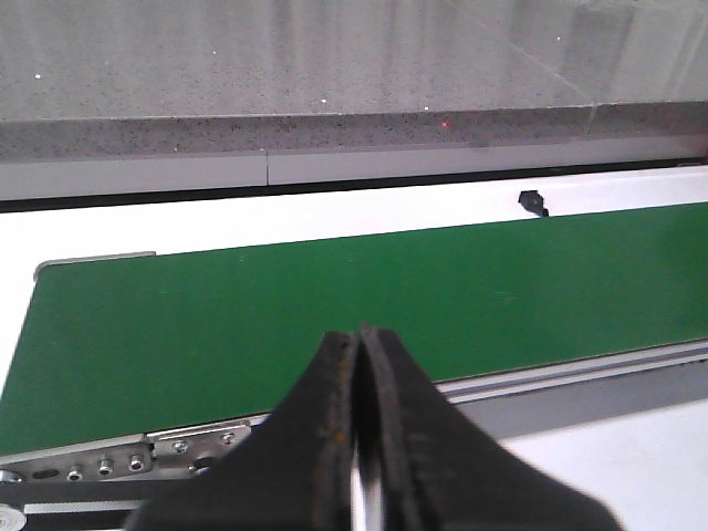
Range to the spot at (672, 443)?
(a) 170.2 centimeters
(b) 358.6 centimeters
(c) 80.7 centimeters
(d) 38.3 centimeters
d
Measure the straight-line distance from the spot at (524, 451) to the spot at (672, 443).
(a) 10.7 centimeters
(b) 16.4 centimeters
a
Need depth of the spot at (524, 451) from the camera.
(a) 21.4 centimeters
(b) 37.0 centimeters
b
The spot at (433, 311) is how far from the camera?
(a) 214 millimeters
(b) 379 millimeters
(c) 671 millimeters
b
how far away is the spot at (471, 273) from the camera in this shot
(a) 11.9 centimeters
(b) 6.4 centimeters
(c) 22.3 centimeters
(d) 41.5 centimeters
d
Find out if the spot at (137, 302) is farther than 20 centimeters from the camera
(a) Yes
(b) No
a
